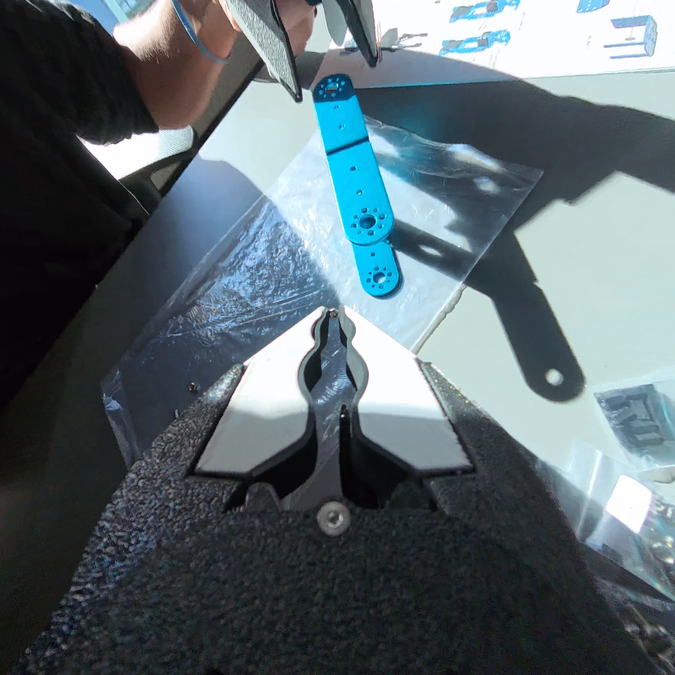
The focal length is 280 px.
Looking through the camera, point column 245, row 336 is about 20.1 cm away.
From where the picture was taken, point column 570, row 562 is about 4.9 cm away.
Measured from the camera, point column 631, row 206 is 16.2 cm away.
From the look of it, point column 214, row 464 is 6.5 cm from the camera.
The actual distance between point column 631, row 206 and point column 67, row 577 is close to 40.5 cm.
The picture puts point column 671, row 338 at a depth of 13.8 cm.
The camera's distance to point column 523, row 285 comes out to 16.4 cm.
